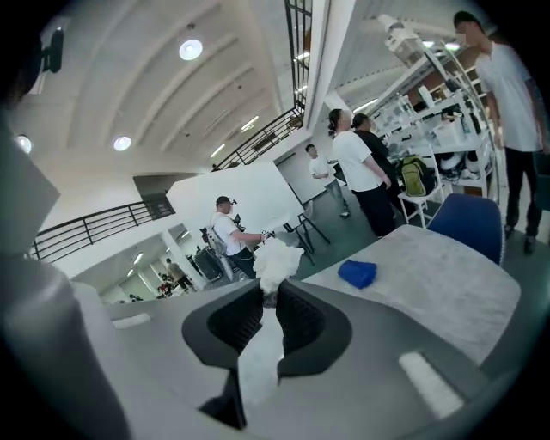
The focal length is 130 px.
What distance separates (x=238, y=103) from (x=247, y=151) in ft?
8.411

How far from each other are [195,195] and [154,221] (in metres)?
1.602

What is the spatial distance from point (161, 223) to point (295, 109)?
239.33 inches

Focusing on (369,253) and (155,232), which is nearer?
(369,253)

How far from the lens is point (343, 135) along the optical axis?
3.391ft

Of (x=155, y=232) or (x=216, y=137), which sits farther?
(x=216, y=137)

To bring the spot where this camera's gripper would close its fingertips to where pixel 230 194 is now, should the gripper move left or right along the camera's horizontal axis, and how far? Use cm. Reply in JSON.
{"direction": "left", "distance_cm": 120.0}

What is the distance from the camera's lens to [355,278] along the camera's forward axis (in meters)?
0.445

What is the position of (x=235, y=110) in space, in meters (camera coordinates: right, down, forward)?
(-1.816, -4.898, 5.005)

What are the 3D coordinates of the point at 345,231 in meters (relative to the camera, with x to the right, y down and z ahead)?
(1.266, 0.299, 2.136)

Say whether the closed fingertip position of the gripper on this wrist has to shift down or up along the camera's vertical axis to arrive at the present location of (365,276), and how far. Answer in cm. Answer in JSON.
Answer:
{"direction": "down", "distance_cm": 18.5}

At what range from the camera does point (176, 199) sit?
12.418 ft

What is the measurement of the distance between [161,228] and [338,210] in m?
5.224

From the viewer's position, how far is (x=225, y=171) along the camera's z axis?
3.368m

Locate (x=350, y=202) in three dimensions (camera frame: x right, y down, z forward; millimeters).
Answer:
(1943, -320, 3067)

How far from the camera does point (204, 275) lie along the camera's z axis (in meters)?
3.792

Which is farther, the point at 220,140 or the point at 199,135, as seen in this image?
the point at 220,140

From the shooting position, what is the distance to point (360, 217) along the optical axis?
2177mm

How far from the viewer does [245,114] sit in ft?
18.314

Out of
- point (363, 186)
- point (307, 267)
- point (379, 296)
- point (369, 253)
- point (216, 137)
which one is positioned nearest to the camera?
point (379, 296)

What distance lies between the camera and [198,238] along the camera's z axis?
395.9cm

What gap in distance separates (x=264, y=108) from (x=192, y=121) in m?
3.741

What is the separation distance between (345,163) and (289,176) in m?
4.199

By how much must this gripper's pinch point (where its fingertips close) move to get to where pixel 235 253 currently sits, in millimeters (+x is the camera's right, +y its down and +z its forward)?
(-530, 467, 1579)

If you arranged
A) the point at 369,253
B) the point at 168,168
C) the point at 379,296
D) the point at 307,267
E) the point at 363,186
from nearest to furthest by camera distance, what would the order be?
the point at 379,296 < the point at 369,253 < the point at 363,186 < the point at 307,267 < the point at 168,168

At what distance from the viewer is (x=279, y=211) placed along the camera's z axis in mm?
3452

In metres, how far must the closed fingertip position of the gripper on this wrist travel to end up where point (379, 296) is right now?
0.490
